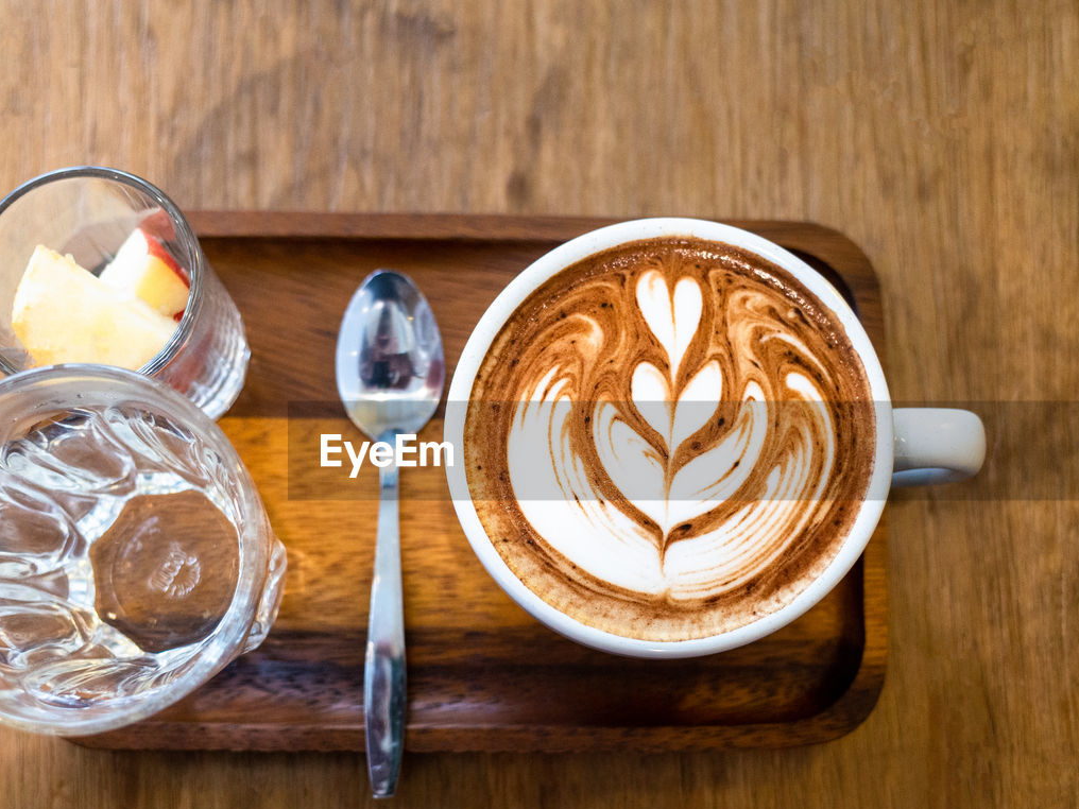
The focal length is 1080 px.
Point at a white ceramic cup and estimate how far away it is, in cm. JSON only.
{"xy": [893, 431], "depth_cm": 24.5}
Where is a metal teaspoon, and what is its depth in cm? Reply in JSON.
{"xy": [384, 412], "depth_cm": 28.3}
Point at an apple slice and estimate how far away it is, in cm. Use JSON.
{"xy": [83, 317], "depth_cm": 26.0}
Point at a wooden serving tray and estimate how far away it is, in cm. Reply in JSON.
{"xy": [444, 577], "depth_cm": 27.9}
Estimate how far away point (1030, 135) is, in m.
0.319
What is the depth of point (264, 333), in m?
0.288
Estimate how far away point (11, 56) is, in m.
0.320
